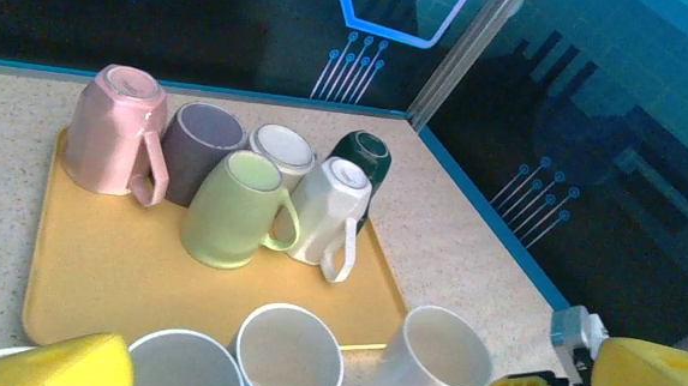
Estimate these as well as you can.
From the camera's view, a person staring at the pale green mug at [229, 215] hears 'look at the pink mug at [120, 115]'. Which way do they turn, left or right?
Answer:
left
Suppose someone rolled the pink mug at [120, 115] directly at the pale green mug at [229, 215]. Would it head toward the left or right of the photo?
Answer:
right
